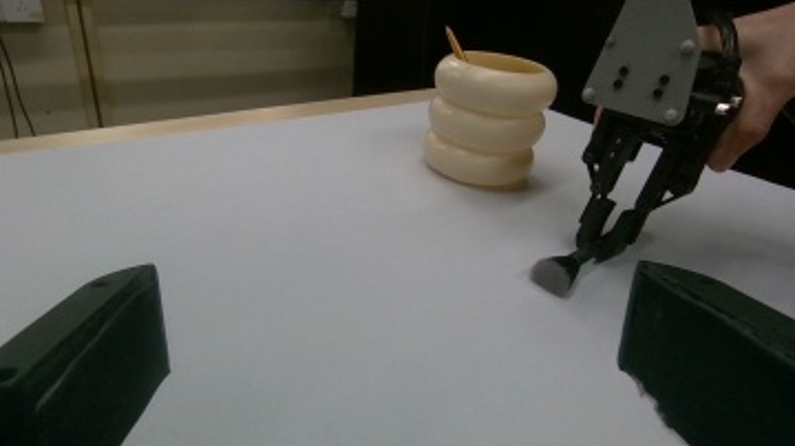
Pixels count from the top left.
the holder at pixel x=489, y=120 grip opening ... 9.5 cm
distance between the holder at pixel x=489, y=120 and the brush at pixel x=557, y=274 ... 15.4 cm
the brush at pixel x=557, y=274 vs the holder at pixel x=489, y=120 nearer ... the brush
